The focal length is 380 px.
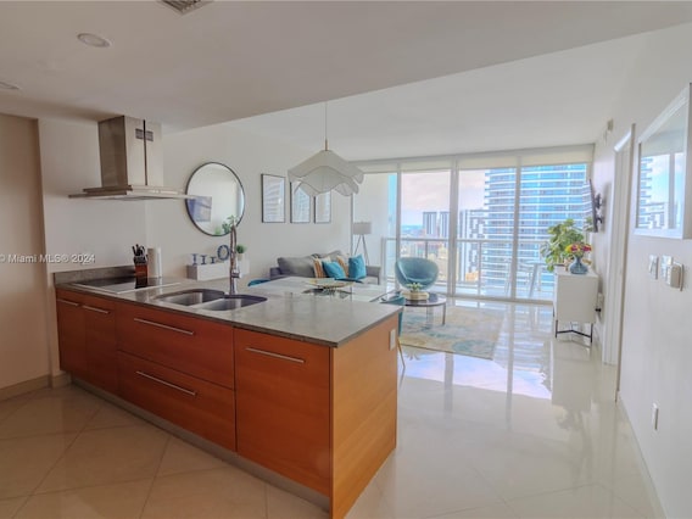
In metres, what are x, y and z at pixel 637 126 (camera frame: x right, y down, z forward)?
(2.13, -0.98, 2.91)

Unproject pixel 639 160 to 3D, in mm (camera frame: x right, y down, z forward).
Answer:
(1932, -658, 2629)

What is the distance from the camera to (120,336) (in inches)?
99.4

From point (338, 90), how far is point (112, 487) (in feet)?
8.49

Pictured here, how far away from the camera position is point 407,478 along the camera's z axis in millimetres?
2049

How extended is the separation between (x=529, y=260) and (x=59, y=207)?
6692 mm

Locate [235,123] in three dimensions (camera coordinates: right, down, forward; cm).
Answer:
(-141, -173, 482)

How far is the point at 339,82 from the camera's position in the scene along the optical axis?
7.54 feet

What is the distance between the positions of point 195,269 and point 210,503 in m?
2.81

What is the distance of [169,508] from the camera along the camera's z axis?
5.86 feet

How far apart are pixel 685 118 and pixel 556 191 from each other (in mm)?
5270

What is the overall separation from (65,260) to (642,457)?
4185 millimetres

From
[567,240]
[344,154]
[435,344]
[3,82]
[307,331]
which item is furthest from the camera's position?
[344,154]

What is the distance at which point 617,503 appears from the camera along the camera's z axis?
6.23 ft

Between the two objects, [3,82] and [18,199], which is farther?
[18,199]

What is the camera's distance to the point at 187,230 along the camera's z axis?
4.27 m

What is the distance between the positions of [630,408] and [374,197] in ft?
19.6

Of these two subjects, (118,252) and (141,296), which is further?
(118,252)

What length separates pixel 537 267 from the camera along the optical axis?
266 inches

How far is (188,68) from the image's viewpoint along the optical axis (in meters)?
2.03

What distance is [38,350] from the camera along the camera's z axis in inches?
119

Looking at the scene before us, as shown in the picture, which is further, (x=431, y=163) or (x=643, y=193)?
(x=431, y=163)

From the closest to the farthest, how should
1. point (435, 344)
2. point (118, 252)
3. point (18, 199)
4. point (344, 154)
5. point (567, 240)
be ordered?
point (18, 199), point (118, 252), point (435, 344), point (567, 240), point (344, 154)
